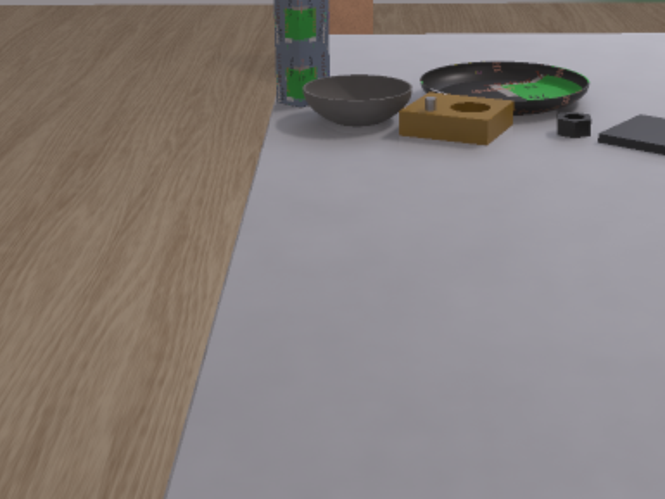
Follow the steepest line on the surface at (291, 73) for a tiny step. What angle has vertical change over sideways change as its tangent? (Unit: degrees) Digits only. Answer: 90
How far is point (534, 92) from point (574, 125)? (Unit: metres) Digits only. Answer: 0.135
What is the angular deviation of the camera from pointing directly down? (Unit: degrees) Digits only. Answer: 69
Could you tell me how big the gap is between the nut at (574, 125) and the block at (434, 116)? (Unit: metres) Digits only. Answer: 0.037
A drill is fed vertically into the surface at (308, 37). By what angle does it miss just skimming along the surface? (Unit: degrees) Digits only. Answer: 0
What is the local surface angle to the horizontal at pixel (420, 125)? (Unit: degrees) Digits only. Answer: 90
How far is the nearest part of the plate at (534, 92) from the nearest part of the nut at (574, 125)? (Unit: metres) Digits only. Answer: 0.030
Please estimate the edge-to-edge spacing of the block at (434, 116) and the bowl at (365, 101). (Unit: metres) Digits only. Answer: 0.005
